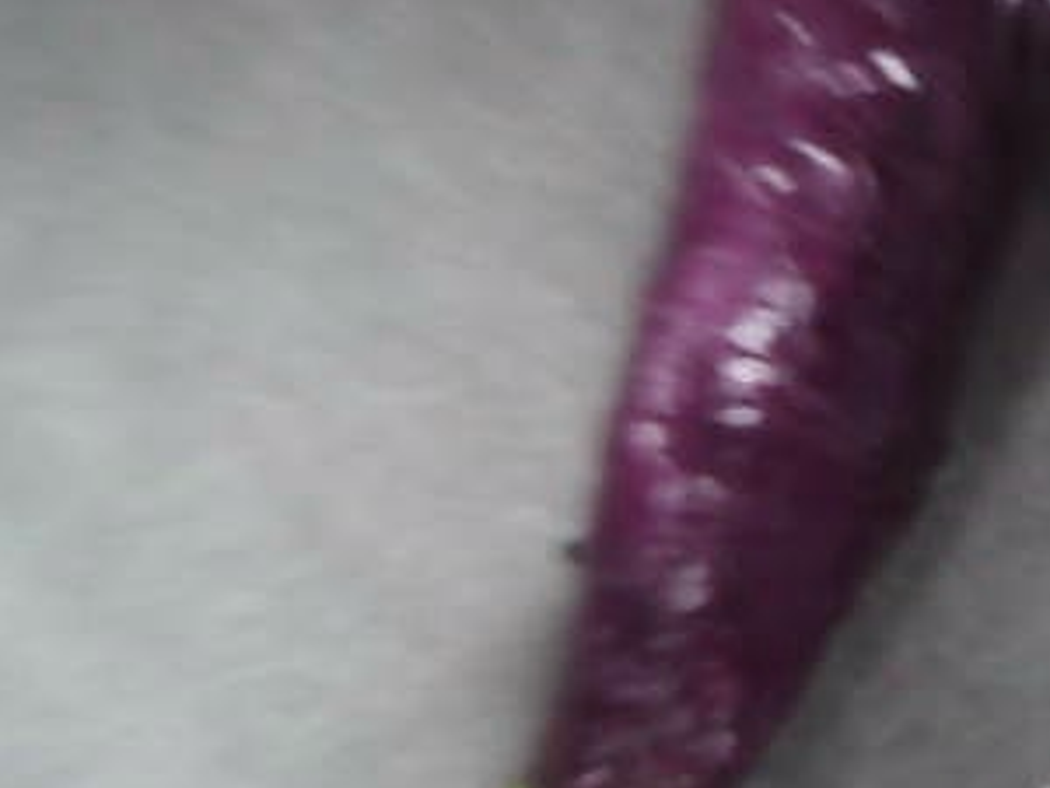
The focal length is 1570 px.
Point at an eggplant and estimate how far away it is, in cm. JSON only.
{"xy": [845, 239], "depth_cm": 15.1}
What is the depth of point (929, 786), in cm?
18.3
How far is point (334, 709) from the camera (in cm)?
20.1
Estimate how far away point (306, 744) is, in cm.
20.2
